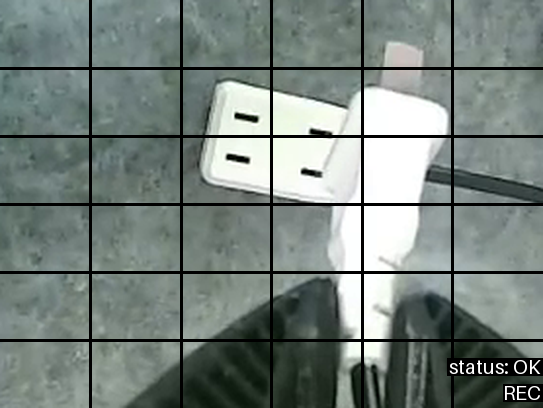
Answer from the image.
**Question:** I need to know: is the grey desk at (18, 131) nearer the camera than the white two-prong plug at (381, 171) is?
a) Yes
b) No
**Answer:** b

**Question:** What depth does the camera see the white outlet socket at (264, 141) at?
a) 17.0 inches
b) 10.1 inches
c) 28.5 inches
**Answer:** b

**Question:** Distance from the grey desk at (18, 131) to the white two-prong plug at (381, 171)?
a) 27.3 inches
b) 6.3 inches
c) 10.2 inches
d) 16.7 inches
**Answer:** b

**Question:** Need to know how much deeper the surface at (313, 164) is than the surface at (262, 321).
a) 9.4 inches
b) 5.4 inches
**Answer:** b

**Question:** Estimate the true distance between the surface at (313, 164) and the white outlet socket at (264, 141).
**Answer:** 0.6 inches

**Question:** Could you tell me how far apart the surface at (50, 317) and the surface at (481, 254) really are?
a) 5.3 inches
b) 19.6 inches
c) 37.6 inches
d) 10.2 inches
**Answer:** a

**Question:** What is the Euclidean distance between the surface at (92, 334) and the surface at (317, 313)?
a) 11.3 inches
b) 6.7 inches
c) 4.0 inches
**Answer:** b

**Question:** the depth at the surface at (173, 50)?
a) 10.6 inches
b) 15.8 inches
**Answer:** a

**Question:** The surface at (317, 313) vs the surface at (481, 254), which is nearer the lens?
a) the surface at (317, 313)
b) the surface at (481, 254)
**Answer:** a

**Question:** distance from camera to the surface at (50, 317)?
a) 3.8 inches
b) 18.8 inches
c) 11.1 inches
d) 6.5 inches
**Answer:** c

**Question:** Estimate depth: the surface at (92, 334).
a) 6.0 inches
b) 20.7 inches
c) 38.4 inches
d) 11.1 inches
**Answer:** d

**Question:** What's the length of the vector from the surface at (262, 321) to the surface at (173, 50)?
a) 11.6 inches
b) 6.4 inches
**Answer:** b

